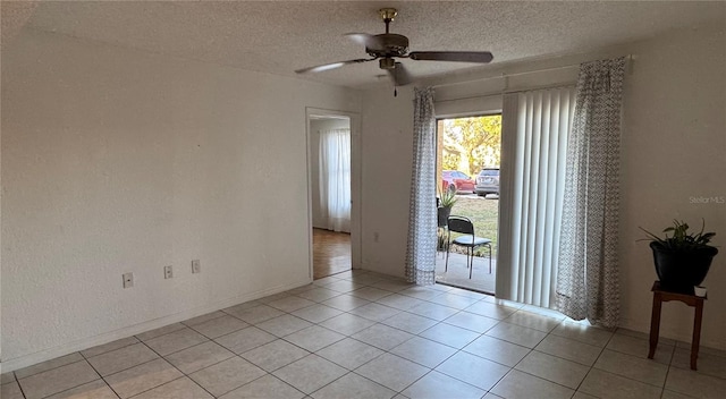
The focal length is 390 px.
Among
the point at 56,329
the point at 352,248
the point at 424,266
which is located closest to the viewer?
the point at 56,329

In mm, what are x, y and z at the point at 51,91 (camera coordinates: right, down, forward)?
(-2162, -752, 2709)

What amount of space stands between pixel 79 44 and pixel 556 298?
4.32 metres

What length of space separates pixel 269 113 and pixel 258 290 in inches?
72.7

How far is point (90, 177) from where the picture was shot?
115 inches

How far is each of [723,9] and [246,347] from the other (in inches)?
154

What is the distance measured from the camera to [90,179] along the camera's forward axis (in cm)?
292

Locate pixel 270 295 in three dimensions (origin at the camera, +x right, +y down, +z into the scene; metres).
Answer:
(-0.99, 1.03, 4.17)

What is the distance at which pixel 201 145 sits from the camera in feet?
11.6

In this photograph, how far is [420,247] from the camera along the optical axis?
4.40m

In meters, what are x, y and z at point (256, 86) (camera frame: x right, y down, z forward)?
(-1.06, -1.13, 3.90)

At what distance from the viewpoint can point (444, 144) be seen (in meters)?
6.82

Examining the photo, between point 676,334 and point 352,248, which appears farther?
point 352,248

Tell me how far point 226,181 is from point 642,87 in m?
3.63

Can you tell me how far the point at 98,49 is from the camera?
114 inches

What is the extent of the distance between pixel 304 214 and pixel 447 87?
2119 mm

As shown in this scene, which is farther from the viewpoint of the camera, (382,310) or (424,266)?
(424,266)

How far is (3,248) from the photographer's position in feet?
8.48

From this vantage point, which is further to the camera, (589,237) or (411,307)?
(411,307)

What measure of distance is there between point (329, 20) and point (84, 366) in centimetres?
288

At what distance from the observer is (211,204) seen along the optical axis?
3654 mm

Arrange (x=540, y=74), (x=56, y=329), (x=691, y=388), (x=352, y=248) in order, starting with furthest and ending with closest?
(x=352, y=248), (x=540, y=74), (x=56, y=329), (x=691, y=388)

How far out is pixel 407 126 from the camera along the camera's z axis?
15.0ft
